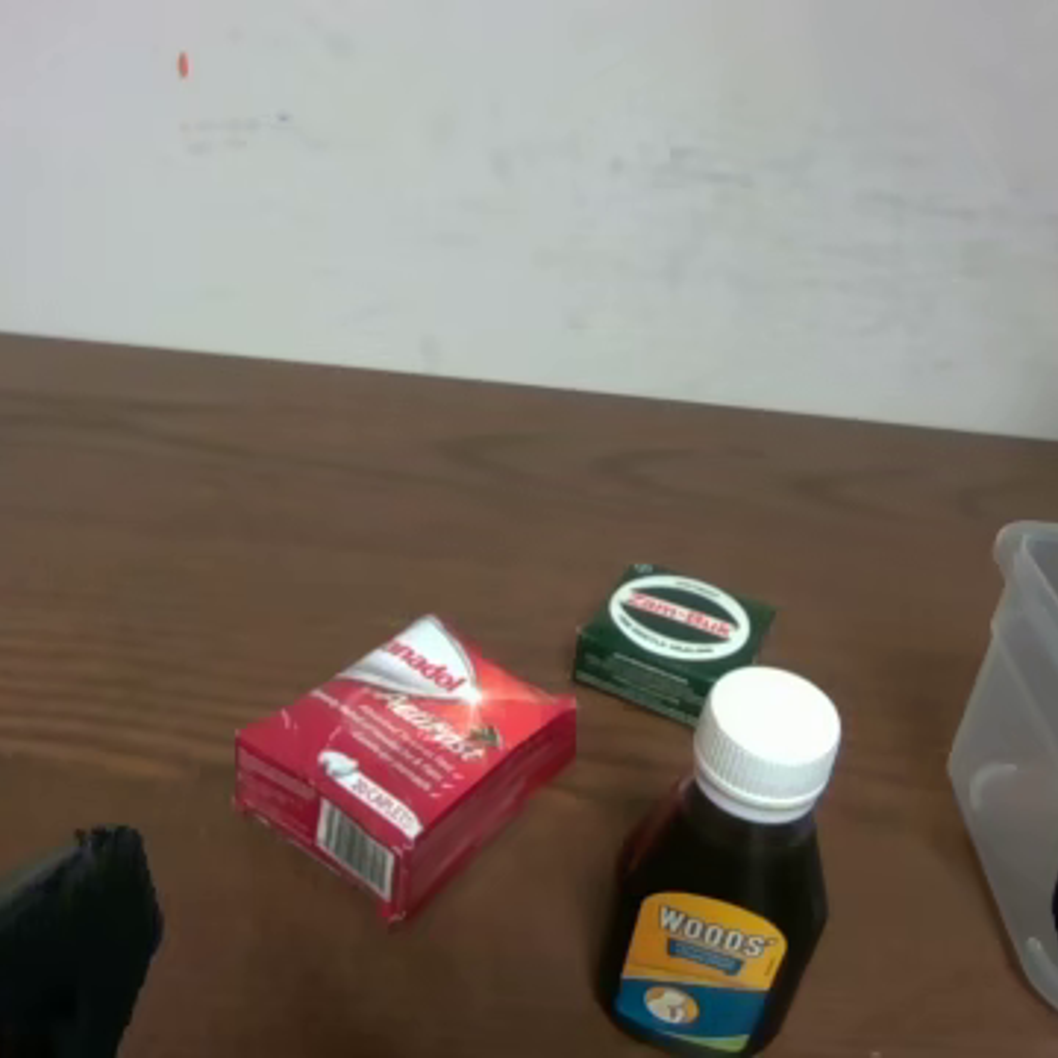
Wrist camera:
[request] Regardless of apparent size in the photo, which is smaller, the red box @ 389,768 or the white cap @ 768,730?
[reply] white cap
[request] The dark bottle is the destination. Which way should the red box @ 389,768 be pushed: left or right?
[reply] right
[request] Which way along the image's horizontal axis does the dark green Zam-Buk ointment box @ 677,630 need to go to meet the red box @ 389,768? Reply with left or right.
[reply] left
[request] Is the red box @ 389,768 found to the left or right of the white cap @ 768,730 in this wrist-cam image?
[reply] left
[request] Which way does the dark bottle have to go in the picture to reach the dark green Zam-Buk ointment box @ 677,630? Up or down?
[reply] up
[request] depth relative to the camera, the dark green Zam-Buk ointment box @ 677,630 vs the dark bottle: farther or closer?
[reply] farther
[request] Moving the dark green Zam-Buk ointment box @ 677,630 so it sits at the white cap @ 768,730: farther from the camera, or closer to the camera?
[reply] closer
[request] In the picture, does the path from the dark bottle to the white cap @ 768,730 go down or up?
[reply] up
